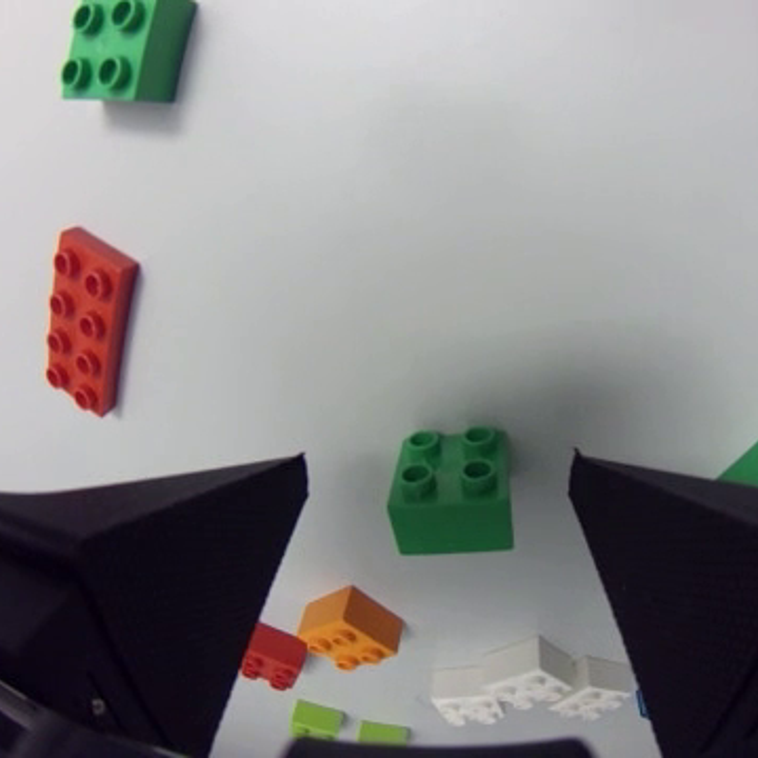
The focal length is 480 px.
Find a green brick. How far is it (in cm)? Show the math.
Position in the image: (451, 489)
Opposite edges: (389, 493), (507, 487)
Size in the image = sqrt((507 - 389)**2 + (493 - 487)**2) = 118 px
True size ~ 3.1 cm
Distance from the camera = focal length * true size / size in the image = 480 * 3.1 / 118 = 12.6 cm
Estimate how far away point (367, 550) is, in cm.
16.7
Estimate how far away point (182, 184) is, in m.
0.12
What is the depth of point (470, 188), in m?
0.11
